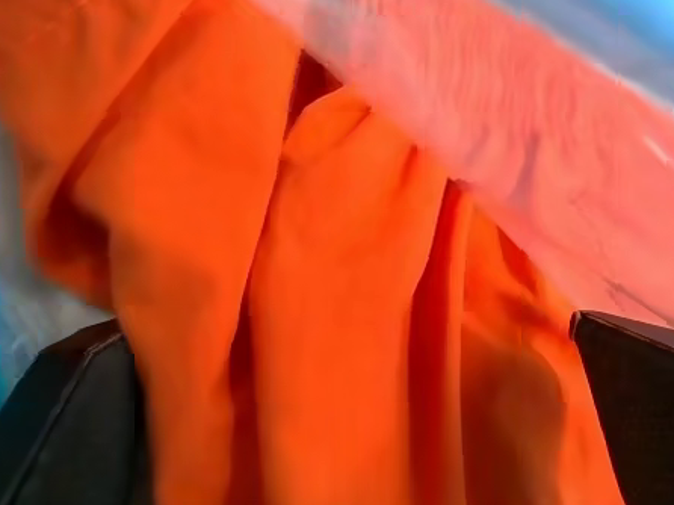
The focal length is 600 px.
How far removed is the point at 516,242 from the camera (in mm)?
126

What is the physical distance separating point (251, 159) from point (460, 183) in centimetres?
4.7

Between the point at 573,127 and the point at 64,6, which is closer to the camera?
the point at 64,6

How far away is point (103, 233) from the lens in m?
0.089

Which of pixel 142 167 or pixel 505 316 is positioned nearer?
pixel 142 167

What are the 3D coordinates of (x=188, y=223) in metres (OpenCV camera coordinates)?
(-0.021, -0.004, 0.084)

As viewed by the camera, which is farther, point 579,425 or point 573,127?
point 573,127

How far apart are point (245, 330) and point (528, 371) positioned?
5.1 cm

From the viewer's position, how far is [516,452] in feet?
0.320

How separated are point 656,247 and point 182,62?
0.112 meters

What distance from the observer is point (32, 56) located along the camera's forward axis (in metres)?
0.093

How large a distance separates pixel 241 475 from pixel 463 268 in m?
0.054

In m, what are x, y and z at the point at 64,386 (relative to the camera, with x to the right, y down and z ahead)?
(-0.031, 0.015, 0.067)

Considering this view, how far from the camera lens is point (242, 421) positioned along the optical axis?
0.269 ft

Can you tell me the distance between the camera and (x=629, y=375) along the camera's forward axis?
0.281 feet

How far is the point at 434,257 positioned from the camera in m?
0.109

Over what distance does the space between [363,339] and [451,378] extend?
0.017m

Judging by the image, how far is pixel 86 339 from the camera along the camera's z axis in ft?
0.248

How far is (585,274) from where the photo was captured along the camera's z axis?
0.427ft

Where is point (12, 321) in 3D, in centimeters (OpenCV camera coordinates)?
(-5.0, 1.1, 9.0)

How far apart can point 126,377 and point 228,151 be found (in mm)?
37
